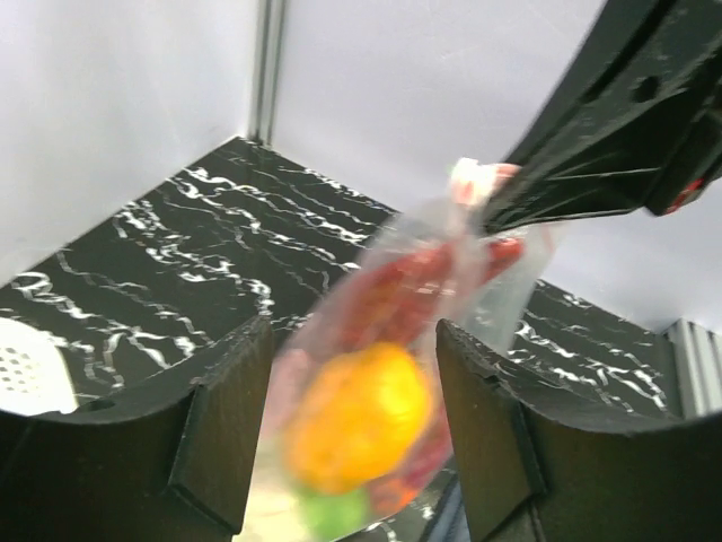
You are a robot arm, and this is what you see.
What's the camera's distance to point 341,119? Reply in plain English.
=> From where the picture was taken, point 341,119 is about 0.682 meters away.
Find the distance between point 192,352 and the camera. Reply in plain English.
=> The camera is separated from point 192,352 by 0.432 meters.
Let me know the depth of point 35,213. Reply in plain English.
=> Measured from the camera, point 35,213 is 0.434 meters away.
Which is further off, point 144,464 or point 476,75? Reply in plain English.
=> From the camera's viewpoint, the farther of point 144,464 and point 476,75 is point 476,75.
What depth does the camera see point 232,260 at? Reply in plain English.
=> Point 232,260 appears at a camera distance of 0.527 meters.
